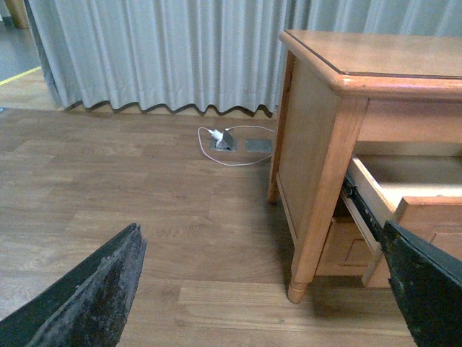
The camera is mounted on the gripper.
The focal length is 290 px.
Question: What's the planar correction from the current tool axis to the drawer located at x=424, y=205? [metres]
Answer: Move 0.188 m right and 0.100 m down.

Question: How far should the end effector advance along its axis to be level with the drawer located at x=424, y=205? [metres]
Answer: Around 0.159 m forward.

